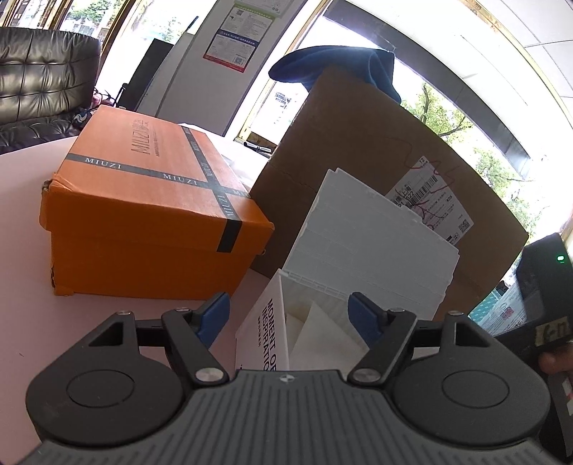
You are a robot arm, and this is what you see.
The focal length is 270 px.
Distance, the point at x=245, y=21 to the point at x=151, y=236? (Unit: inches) It comes to 62.5in.
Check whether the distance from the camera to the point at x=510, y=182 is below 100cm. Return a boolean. False
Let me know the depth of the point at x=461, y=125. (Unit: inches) Estimated at 118.6in.
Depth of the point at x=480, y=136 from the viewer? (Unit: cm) The camera is 299.6cm from the point at x=480, y=136.
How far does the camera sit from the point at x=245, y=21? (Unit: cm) 118.5cm, roughly.
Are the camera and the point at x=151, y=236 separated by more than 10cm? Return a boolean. True
